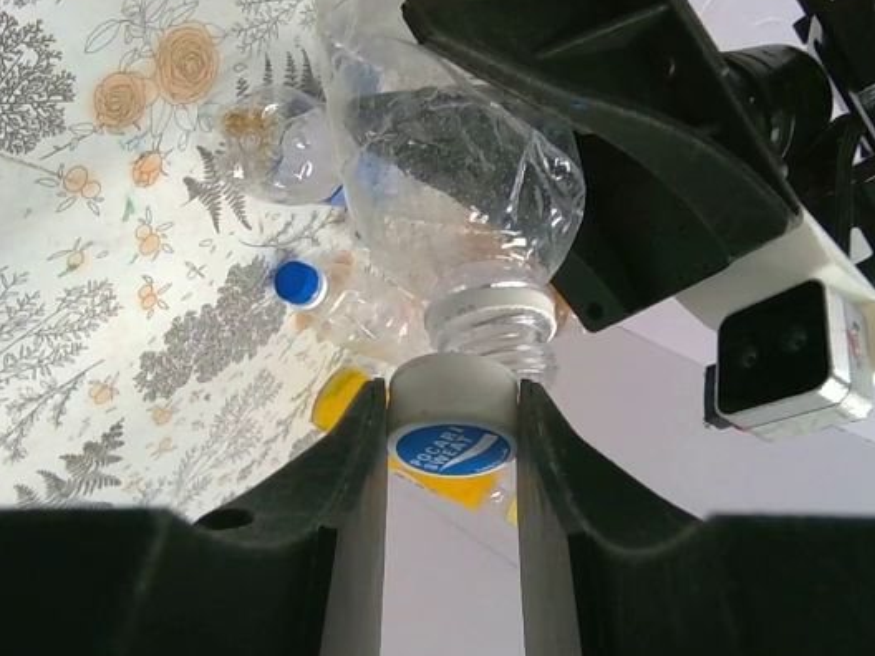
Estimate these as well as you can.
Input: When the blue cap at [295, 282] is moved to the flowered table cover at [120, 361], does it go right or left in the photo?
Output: left
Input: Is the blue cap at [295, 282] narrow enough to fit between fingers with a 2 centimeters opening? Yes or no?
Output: No.
